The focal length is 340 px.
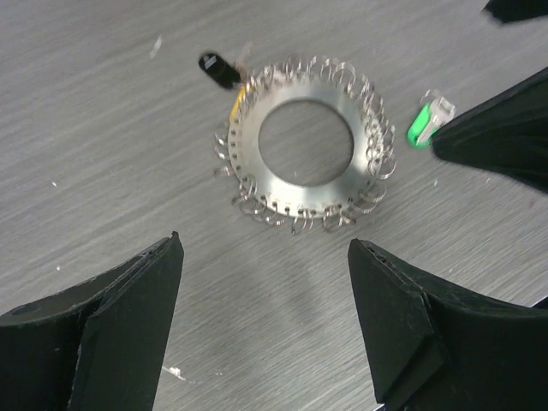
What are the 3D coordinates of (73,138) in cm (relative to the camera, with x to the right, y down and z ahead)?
(-18.0, -6.2, 29.8)

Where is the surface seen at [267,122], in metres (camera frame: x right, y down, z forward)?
(-0.007, -0.078, 0.307)

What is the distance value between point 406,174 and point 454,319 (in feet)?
0.829

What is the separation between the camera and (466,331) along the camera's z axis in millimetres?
61

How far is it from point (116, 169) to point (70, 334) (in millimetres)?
252

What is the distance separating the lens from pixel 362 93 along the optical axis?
31.7cm

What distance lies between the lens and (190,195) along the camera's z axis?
0.945 ft

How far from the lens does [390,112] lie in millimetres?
314

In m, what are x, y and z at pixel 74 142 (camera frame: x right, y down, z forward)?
(-0.178, -0.058, 0.297)

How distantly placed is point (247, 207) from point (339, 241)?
3.25 inches

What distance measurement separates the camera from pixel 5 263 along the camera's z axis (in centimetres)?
27.1

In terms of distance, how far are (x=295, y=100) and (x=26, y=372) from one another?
0.965 feet

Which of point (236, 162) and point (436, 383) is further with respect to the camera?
point (236, 162)

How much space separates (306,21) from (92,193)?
0.857 feet

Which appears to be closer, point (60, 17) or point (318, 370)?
point (318, 370)

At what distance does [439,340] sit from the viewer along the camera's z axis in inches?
2.78

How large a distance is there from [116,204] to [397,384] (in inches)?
10.27

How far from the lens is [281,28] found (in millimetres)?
332

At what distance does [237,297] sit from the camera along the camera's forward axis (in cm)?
26.9

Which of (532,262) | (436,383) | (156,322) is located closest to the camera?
(436,383)

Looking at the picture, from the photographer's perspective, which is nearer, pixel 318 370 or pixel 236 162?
pixel 318 370

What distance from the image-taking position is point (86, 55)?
1.046 feet

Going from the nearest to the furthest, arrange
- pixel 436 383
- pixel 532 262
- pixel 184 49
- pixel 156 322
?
pixel 436 383, pixel 156 322, pixel 532 262, pixel 184 49
